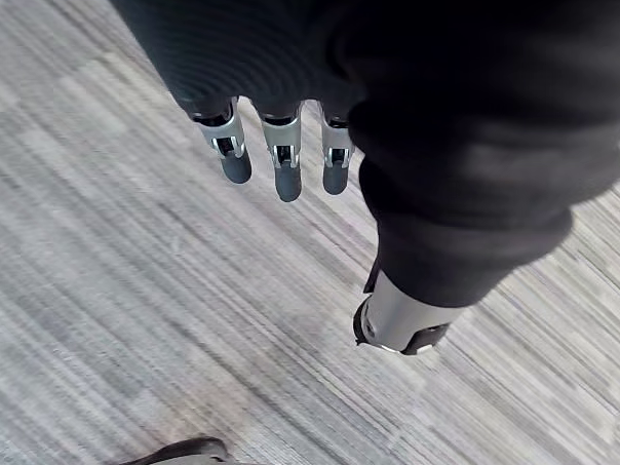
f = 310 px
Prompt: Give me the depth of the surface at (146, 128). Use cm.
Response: 60.9 cm

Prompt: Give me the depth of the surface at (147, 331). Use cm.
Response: 51.6 cm

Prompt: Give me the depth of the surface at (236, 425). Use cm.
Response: 50.9 cm

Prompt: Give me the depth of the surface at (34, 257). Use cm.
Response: 50.7 cm

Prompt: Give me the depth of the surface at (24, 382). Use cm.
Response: 45.9 cm

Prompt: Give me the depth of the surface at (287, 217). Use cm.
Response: 62.9 cm

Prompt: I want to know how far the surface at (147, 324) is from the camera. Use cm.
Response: 51.8 cm

